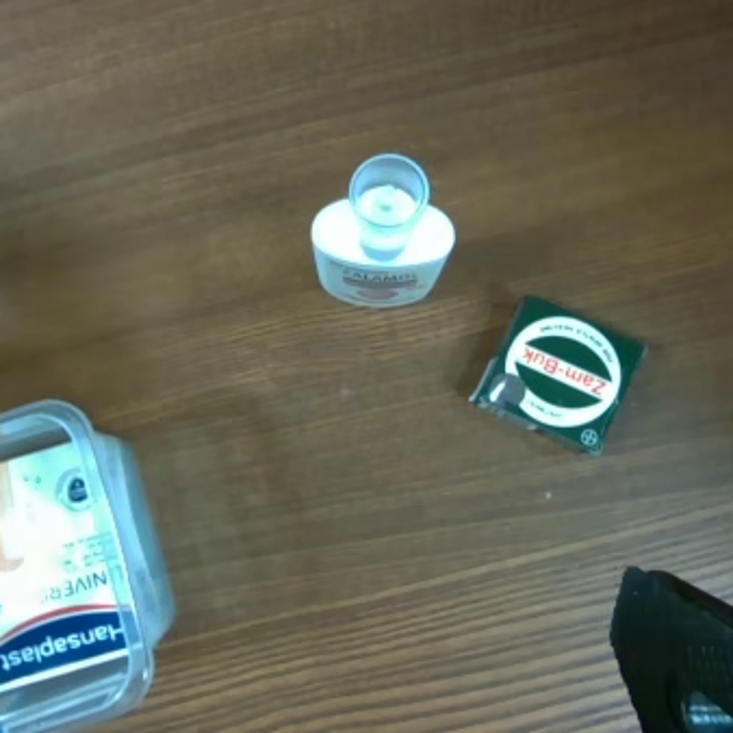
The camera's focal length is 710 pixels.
Input: To make the dark green square Zam-Buk packet near [554, 384] bump the small white-capped bottle near [380, 233] by a sideways shove, should the shove go leftward or rightward, as the camera sees it?
Output: Leftward.
Input: If the dark green square Zam-Buk packet near [554, 384] is handed over to where the small white-capped bottle near [380, 233] sits, which way does it travel in the image, right or left?
Output: Left.
